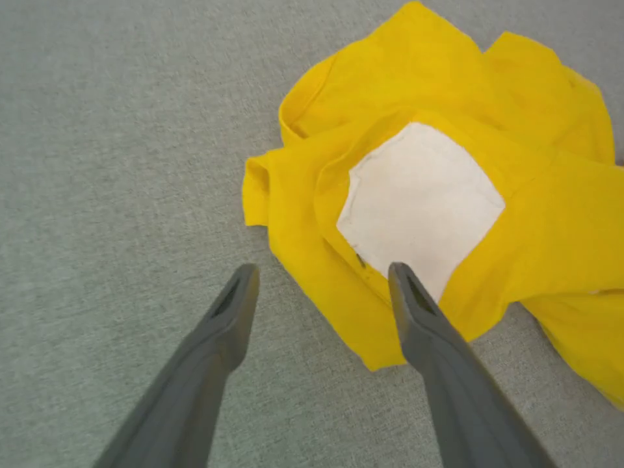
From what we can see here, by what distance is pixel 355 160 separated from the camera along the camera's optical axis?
0.443 ft

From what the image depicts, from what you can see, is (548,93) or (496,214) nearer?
(496,214)

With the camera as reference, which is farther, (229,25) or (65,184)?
(229,25)

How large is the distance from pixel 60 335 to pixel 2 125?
10.9 cm

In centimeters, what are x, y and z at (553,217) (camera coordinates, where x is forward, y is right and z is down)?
(12.9, 10.2, -0.7)

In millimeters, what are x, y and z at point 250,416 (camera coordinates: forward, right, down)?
(130, -24, 72)

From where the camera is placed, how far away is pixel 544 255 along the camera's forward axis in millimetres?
126

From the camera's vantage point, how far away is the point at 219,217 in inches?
5.94

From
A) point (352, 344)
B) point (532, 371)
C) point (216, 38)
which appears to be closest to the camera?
point (352, 344)

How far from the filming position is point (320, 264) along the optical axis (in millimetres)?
132

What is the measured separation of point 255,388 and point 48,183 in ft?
0.423

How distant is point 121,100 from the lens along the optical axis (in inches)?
6.58

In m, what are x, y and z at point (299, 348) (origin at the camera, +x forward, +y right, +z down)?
(0.139, -0.005, 0.049)

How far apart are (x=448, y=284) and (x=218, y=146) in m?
0.125

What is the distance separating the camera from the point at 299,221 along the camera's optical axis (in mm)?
133

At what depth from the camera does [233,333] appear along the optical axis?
78mm

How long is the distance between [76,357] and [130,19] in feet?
0.612

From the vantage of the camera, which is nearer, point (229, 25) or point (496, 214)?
point (496, 214)

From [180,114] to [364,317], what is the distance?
13.5 centimetres

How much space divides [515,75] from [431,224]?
11.3 centimetres

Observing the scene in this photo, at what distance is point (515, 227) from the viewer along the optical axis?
5.10 inches

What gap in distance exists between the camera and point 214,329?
7.6cm

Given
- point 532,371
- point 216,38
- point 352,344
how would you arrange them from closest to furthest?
1. point 352,344
2. point 532,371
3. point 216,38
